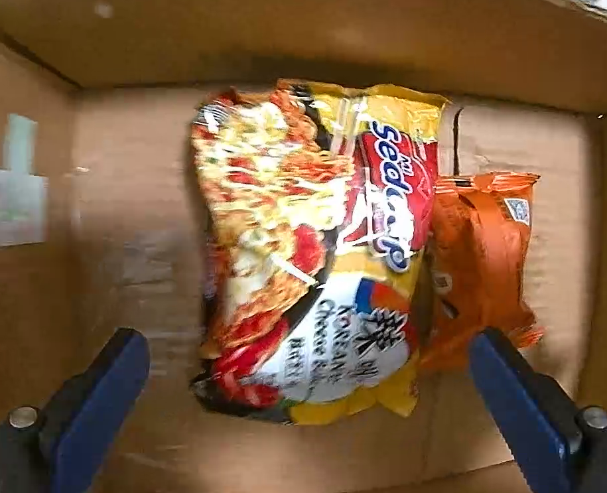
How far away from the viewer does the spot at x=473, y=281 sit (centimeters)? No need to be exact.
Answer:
The depth is 17 cm.
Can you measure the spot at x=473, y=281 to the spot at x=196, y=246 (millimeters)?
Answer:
Close to 132 mm.
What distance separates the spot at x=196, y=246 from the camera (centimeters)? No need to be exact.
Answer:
I'd estimate 20 cm.
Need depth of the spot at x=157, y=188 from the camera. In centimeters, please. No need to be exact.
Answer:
I'd estimate 19 cm.
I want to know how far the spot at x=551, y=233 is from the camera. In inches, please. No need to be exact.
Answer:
8 in, roughly.
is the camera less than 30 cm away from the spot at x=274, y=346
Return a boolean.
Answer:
true
